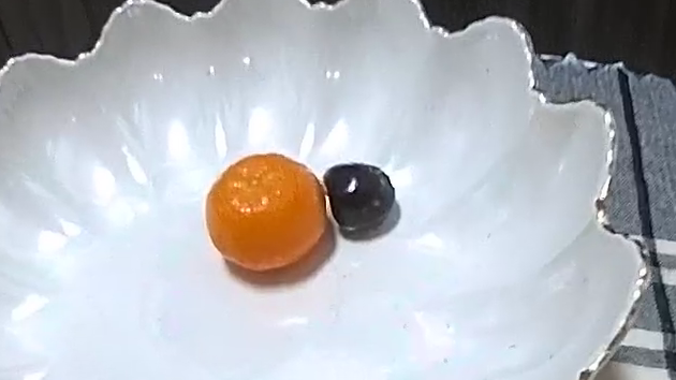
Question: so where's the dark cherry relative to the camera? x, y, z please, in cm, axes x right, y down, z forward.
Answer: [0.4, -1.9, 25.3]

